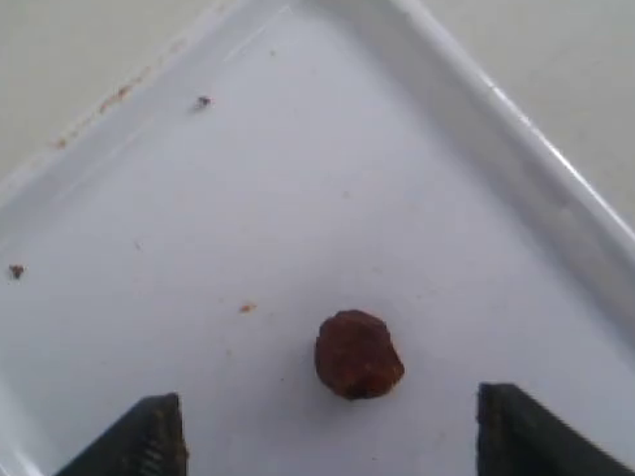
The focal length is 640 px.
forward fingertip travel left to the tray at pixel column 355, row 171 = 10.1 cm
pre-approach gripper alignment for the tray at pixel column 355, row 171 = Right: 1.1 cm / up: 2.9 cm
